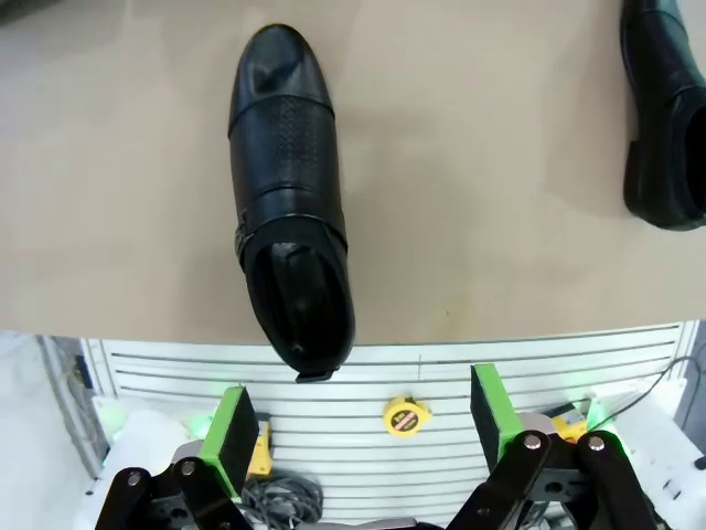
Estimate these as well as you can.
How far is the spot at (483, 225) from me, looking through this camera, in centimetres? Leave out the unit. 34.3
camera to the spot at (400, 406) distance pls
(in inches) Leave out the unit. 21.2
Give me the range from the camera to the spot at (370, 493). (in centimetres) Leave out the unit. 61.9
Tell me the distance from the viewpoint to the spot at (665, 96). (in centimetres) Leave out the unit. 24.1
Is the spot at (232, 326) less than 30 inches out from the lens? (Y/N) Y.
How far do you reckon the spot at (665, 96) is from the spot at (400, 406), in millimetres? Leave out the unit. 490
